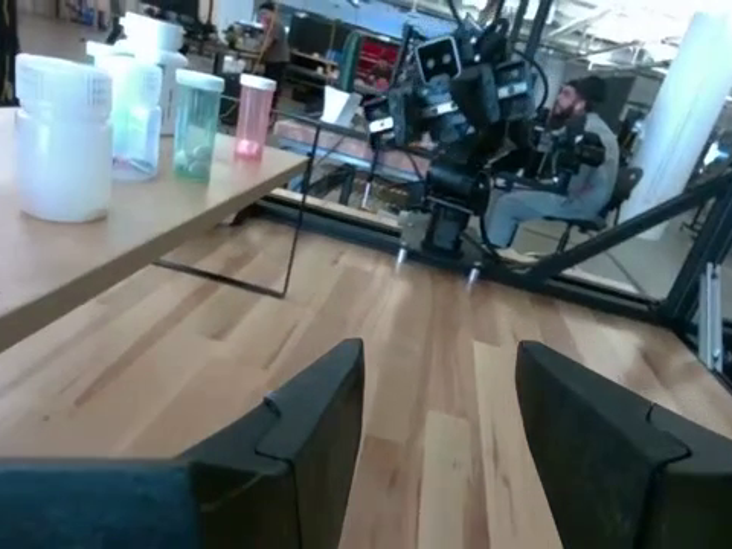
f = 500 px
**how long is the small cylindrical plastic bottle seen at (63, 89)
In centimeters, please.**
6.3 centimeters

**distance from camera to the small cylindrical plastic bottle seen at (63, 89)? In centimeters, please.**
18.3 centimeters

